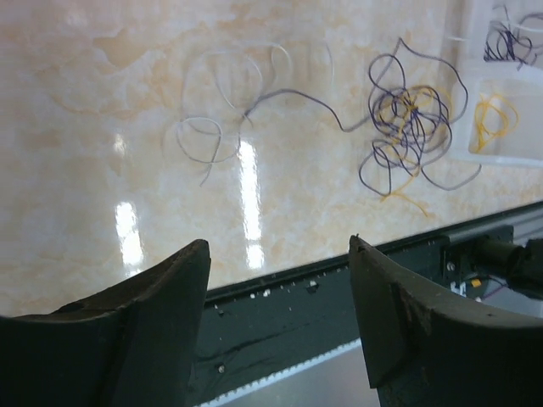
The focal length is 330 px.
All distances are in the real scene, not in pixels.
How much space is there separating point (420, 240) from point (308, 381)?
268 mm

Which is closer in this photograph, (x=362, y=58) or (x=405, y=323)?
(x=405, y=323)

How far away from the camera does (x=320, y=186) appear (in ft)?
1.338

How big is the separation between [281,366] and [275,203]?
211 millimetres

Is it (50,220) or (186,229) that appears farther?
(186,229)

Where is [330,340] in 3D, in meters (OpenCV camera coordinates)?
(0.075, 0.187, 0.453)

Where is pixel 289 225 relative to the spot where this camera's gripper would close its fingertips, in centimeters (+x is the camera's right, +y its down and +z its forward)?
(1.6, 0.7, 24.8)

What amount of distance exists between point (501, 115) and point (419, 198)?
212 mm

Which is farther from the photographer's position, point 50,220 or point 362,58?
point 362,58

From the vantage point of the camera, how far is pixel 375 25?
40.3cm

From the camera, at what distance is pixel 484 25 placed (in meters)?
0.432

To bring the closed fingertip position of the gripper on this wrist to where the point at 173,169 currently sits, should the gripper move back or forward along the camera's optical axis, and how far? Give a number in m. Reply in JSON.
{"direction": "forward", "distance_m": 0.174}

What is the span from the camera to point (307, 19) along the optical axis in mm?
360

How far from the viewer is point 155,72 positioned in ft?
0.984

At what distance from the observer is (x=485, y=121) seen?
1.724ft

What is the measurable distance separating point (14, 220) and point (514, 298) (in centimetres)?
85.1

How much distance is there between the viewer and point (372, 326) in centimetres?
11.0

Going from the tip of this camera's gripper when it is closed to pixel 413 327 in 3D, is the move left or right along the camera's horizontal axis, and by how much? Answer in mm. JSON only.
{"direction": "right", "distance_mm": 31}

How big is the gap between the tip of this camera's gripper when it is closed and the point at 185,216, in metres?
0.210

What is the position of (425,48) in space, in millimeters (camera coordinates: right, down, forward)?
(204, -212, 448)

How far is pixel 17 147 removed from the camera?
26.3 centimetres

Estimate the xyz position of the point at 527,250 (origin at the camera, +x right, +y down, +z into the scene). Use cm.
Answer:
(37.4, 6.9, 48.7)

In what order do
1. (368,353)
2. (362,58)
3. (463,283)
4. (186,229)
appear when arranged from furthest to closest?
(463,283)
(362,58)
(186,229)
(368,353)

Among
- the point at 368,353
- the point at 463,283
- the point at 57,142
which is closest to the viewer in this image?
the point at 368,353

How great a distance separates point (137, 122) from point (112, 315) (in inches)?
10.64

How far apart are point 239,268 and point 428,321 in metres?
0.320

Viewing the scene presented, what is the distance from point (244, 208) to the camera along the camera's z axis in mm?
366
